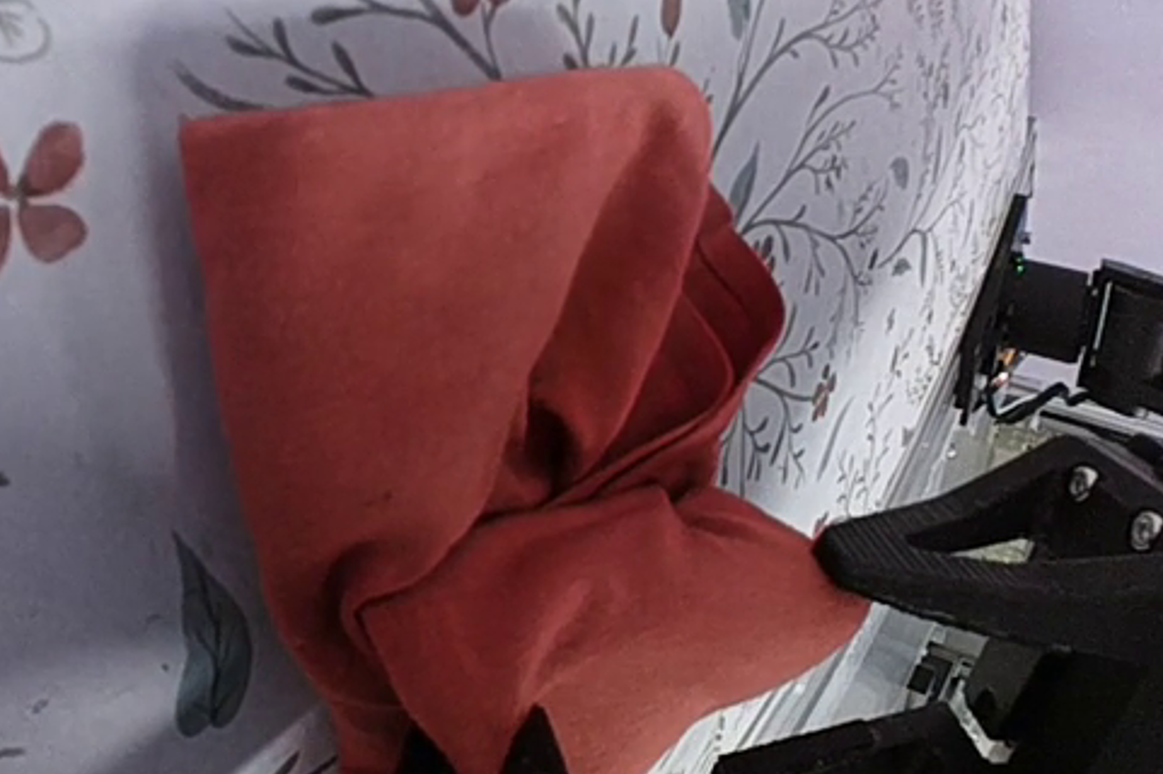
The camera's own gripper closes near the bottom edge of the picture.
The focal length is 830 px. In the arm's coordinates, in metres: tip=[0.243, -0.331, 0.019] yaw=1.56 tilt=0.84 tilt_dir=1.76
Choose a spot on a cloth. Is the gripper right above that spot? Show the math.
Cloth: at (494, 315)
Going straight down, the gripper lands at: (381, 674)
Gap right in the picture ≈ 0.007 m
Gap up in the picture ≈ 0.052 m
Picture right, in the arm's axes = (cos(yaw), sin(yaw)) = (cos(1.56), sin(1.56)) = (0.011, 1.000)
Picture up, in the arm's axes = (-sin(yaw), cos(yaw)) = (-1.000, 0.011)
Move = gap right * picture right + gap up * picture up = 0.007 * (0.011, 1.000) + 0.052 * (-1.000, 0.011) = (-0.052, 0.008) m
New position = tip + move = (0.243, -0.331) + (-0.052, 0.008) = (0.191, -0.323) m
Distance to move = sqrt((-0.052)^2 + 0.008^2) = 0.053 m
Lined up (within 0.02 m)? 0.053 >= 0.02, so no
